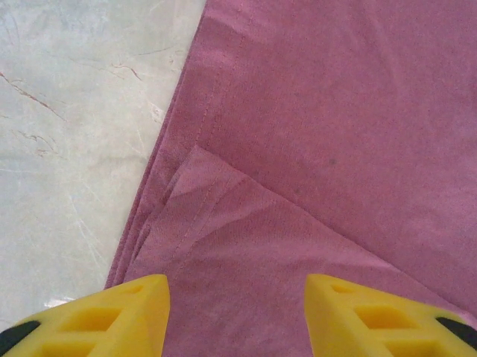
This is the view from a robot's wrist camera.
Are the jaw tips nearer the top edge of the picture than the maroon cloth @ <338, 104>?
no
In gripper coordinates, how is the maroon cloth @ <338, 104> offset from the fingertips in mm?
right by 54; up by 41; forward by 85
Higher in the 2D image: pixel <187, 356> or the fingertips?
the fingertips
